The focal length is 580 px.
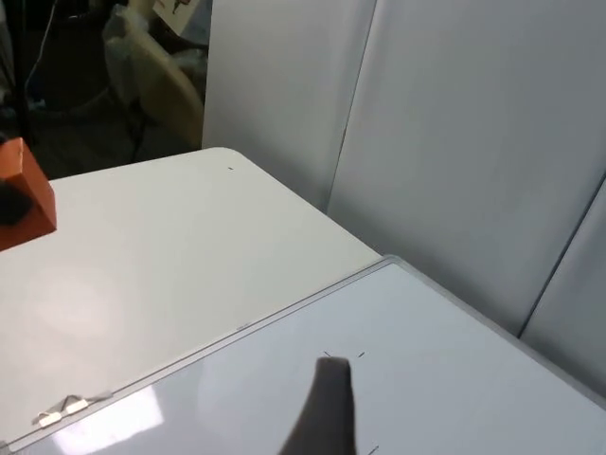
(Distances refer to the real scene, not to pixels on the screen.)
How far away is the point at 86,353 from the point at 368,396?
316 millimetres

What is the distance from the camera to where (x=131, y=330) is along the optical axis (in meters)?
0.679

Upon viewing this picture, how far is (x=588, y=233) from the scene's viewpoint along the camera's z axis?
694 mm

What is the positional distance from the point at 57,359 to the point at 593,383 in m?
0.646

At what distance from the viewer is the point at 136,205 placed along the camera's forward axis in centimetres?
89.8

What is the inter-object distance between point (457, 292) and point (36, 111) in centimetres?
251.2

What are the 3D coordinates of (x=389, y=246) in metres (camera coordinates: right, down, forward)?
(0.144, 0.005, 0.945)

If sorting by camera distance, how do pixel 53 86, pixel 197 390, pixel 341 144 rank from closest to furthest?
pixel 197 390, pixel 341 144, pixel 53 86

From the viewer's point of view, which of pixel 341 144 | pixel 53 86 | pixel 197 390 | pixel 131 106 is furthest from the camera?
pixel 53 86

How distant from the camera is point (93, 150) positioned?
2566mm

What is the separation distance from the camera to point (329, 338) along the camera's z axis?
71.4 centimetres

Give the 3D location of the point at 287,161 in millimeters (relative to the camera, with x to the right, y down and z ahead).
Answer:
(-28, -156, 1087)

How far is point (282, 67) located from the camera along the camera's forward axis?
102.6cm

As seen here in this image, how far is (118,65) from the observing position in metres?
2.042

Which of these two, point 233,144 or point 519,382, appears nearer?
point 519,382

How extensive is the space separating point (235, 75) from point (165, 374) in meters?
0.693

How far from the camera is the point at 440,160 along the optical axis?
0.827 meters

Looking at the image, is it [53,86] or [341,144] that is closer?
[341,144]

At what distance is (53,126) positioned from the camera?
2686 mm

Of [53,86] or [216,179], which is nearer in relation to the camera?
[216,179]

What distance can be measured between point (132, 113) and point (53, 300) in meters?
1.567

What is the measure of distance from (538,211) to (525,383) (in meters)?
0.214

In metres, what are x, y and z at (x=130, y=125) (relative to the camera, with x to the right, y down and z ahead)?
(-0.646, -0.446, 2.183)
